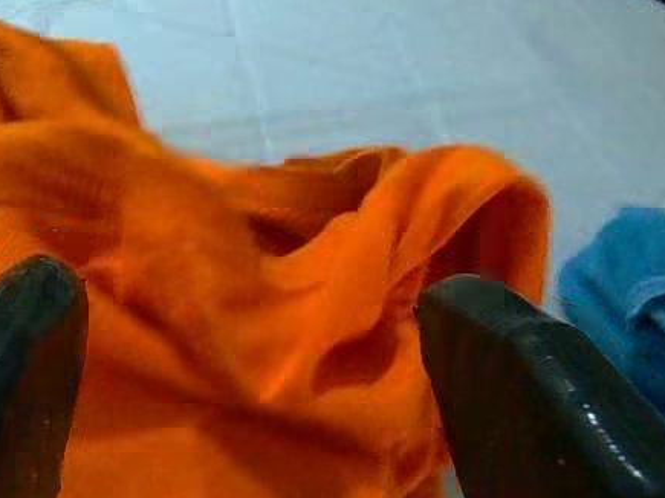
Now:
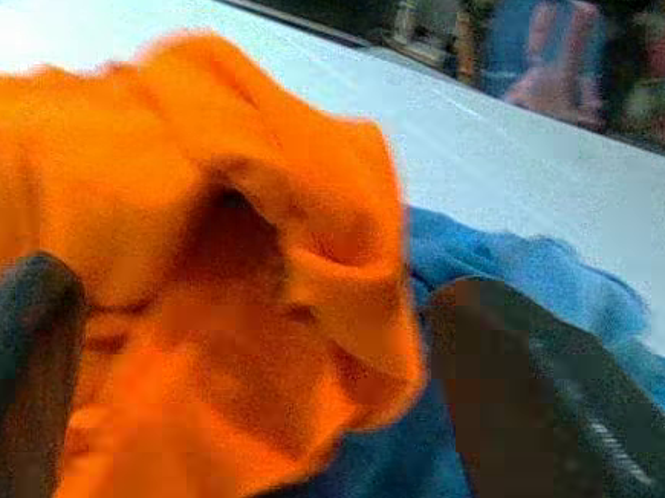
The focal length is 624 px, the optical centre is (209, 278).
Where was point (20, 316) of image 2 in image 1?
on the gripper
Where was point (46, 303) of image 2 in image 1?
on the gripper
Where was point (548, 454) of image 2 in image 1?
on the gripper
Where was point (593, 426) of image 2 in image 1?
on the gripper
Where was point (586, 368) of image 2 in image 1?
on the gripper
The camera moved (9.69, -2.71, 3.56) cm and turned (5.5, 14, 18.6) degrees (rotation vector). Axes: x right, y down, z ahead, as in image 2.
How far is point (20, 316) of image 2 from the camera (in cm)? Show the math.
In image 1: it moves with the camera, so can't triangulate
Depth ≈ 7.7 cm
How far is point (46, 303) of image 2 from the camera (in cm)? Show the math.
In image 1: it moves with the camera, so can't triangulate
Depth ≈ 8.3 cm
